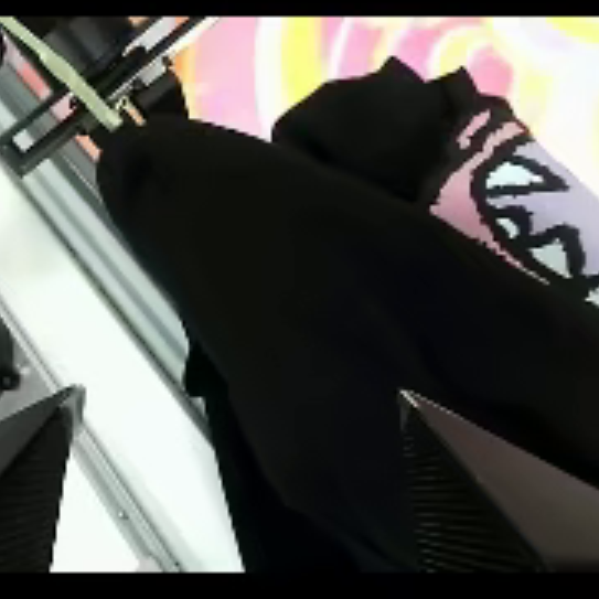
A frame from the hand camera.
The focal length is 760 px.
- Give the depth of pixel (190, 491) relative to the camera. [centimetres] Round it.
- About 57 cm
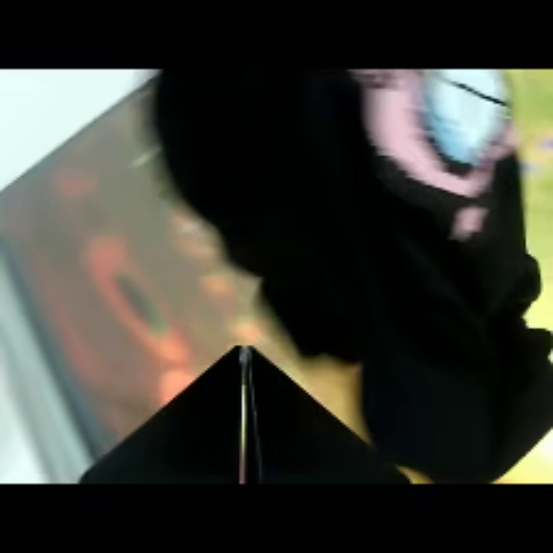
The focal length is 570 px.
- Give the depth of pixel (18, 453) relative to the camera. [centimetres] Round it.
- About 63 cm
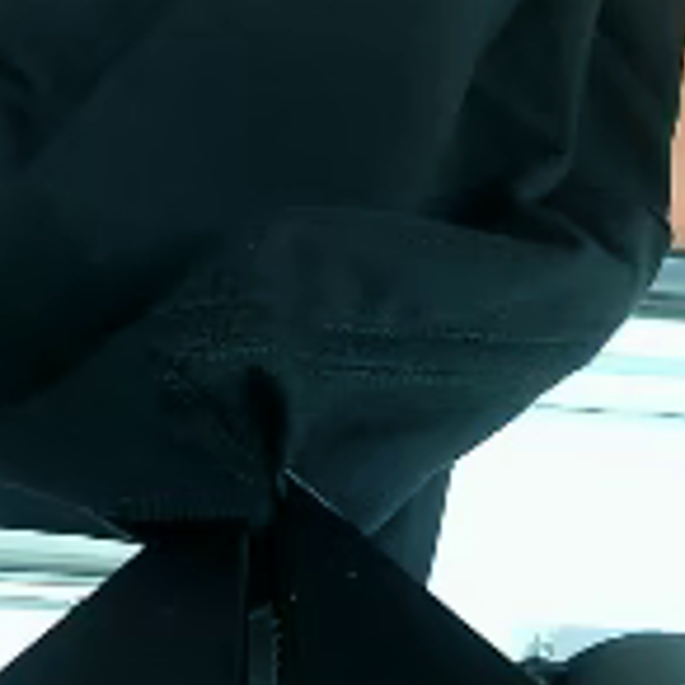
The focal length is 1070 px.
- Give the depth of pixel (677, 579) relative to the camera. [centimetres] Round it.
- About 45 cm
